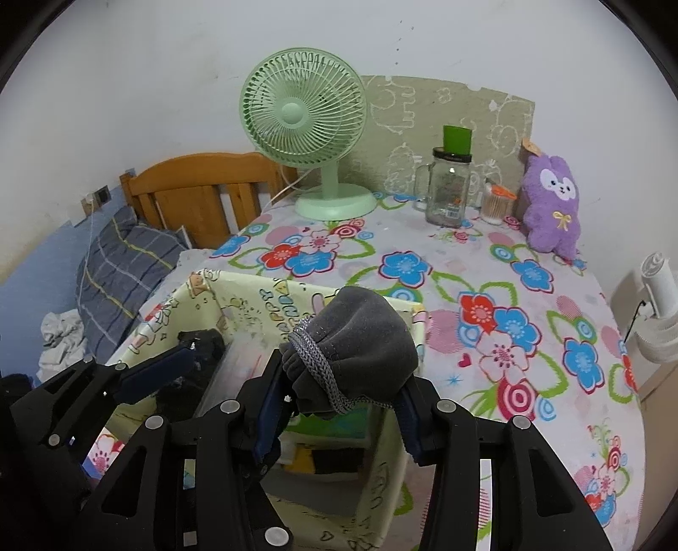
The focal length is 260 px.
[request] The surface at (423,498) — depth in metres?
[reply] ~0.144 m.
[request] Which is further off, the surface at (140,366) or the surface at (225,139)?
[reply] The surface at (225,139).
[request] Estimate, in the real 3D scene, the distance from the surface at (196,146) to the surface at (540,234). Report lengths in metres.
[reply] ~0.946 m.
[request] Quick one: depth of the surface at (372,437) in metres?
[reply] ~0.138 m.
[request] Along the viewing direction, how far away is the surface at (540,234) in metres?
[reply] ~0.364 m.
